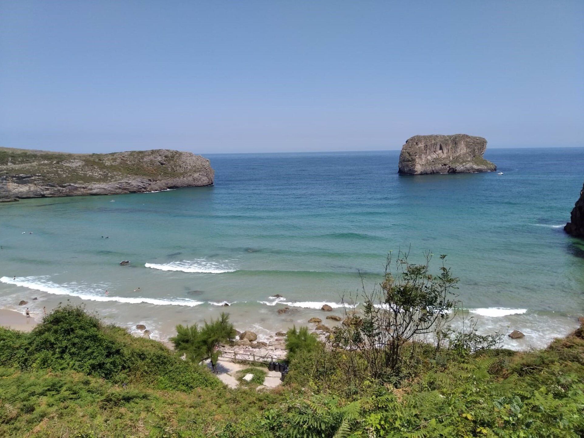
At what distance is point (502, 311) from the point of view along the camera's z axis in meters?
23.8

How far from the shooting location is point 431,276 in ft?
38.7

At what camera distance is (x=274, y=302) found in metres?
26.8

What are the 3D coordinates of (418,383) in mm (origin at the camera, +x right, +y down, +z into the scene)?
(3560, 4638, 9727)

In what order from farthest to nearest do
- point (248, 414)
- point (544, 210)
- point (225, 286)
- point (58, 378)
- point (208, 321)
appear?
point (544, 210), point (225, 286), point (208, 321), point (58, 378), point (248, 414)

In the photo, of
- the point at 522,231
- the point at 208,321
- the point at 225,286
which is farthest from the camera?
the point at 522,231

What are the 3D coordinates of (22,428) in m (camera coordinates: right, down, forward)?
(-7.64, 5.95, 9.80)

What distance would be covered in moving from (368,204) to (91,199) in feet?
190

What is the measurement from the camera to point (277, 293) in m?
28.0

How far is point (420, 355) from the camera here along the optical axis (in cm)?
1318

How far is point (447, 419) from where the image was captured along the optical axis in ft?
21.3

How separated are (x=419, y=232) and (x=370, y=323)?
32.6m

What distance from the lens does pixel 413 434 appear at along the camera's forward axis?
5.84 m

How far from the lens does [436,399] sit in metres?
7.32

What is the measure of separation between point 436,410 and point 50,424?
10.6 m

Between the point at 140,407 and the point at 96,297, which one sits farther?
the point at 96,297

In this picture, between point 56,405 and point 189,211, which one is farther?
point 189,211

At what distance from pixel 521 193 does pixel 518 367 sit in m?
68.0

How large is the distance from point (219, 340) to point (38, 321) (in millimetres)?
14429

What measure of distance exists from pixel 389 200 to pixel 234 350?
164 feet

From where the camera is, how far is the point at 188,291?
94.4 ft

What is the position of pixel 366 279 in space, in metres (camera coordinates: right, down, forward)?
(6.22, 5.09, 29.05)

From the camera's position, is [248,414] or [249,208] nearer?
[248,414]
